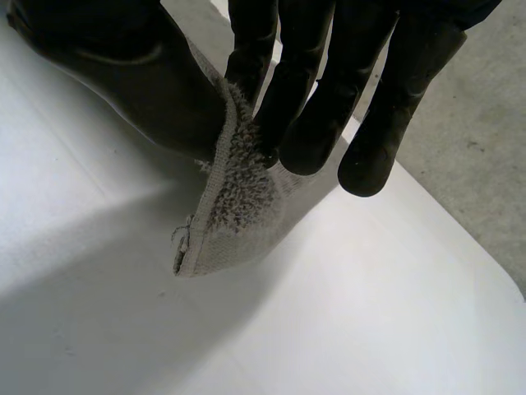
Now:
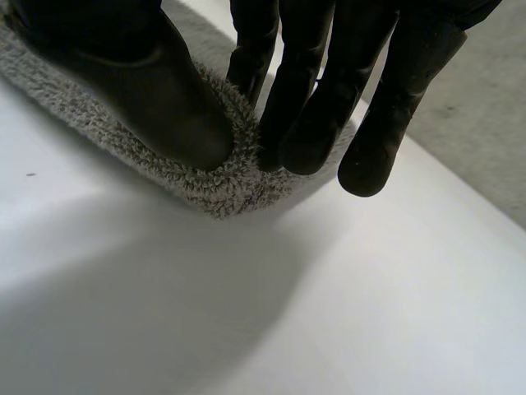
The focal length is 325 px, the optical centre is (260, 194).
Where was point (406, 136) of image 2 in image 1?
hidden
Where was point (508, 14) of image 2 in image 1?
out of view
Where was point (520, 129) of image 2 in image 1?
[431, 100]
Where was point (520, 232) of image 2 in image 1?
[422, 193]
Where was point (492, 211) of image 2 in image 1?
[401, 174]
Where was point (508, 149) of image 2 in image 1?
[421, 118]
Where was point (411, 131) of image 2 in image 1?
hidden
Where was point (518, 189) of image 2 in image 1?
[426, 155]
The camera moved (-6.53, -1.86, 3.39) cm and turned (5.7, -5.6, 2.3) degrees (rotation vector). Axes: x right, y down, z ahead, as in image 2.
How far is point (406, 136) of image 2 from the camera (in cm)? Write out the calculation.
Same point in image 1: hidden, so can't triangulate
Depth ≈ 59.2 cm
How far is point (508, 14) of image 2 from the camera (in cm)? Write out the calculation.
Same point in image 1: out of view, so can't triangulate
Depth ≈ 48.4 cm
